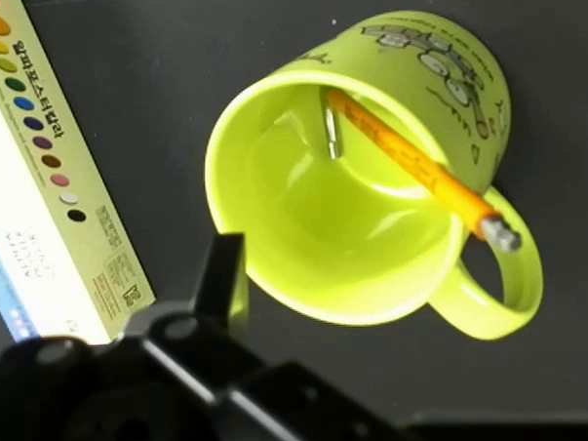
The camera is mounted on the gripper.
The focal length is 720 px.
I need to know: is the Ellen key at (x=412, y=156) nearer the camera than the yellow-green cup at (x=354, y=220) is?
yes

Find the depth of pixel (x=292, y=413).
roughly 90 mm

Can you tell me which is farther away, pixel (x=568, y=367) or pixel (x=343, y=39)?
pixel (x=568, y=367)

